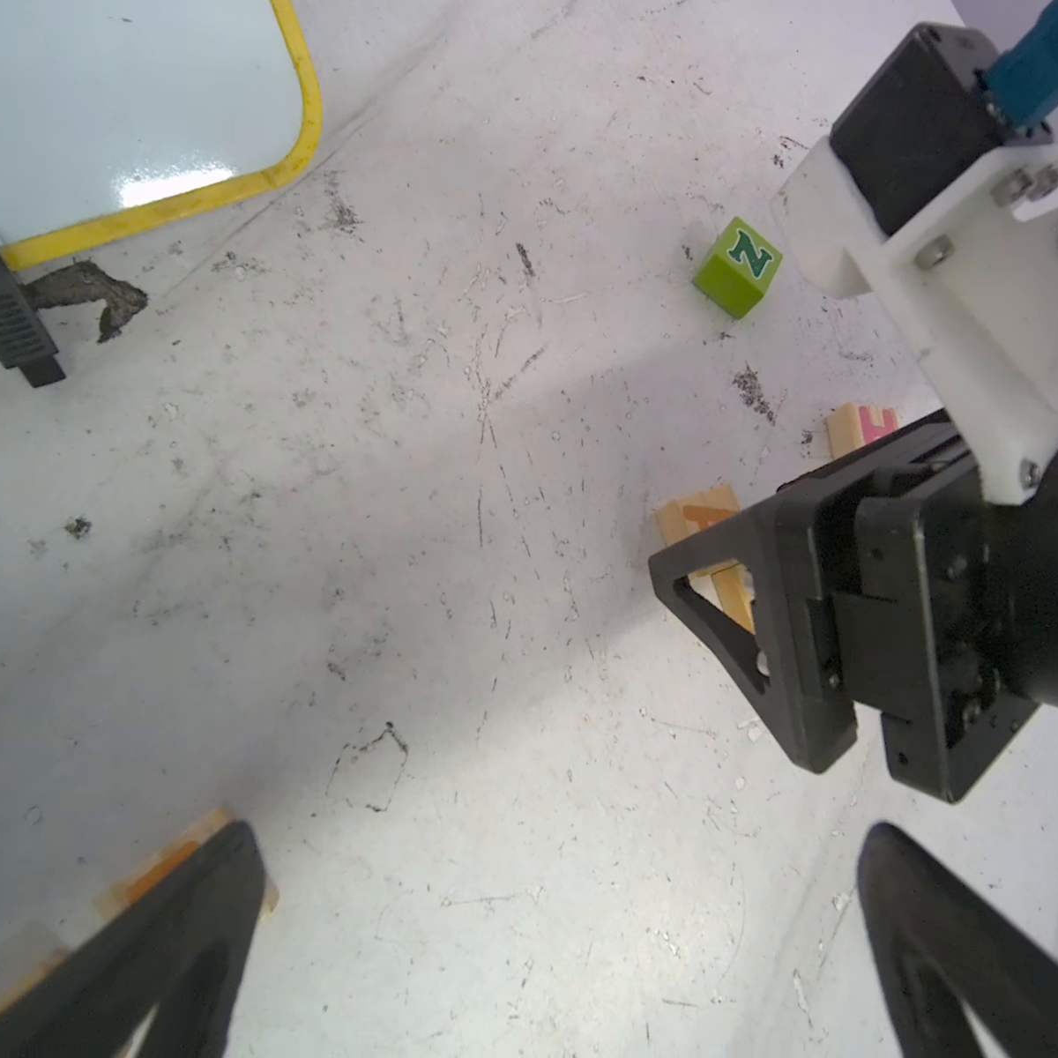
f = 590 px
If the camera pans right, will the green cube at x=743, y=262 drift toward the middle of the frame?
(a) no
(b) yes
(b)
If you slide a sheet of paper down over the printed photo from its top edge, which of the block at x=860, y=424 or the green cube at x=743, y=262 gets hidden first?
(a) the block
(b) the green cube
(b)
